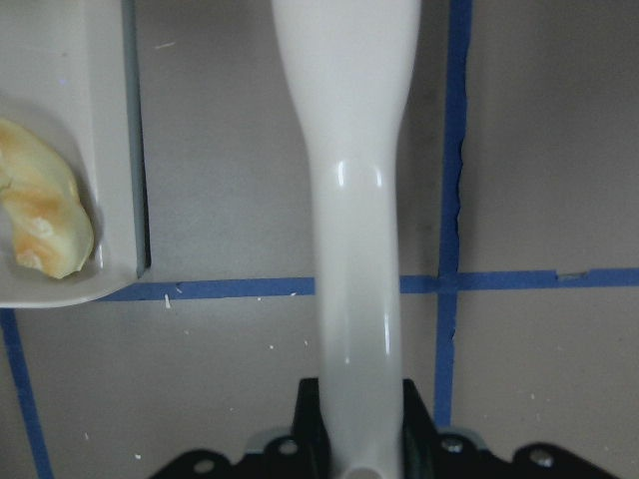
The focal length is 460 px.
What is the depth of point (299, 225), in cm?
23.3
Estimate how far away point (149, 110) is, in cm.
22.1
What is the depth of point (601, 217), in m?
0.227
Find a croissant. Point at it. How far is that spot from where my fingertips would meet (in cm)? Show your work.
Where the fingertips would meet: at (356, 408), depth ≈ 16.0 cm
Croissant: at (38, 187), depth ≈ 20.8 cm
Forward = object depth - fingertip depth = 20.8 - 16.0 = 4.8 cm
Right of the fingertips ≈ -14.0 cm
Down from the fingertips ≈ -8.2 cm
Distance = √(forward² + right² + down²) = √(4.8² + (-14.0)² + (-8.2)²) = 16.9 cm
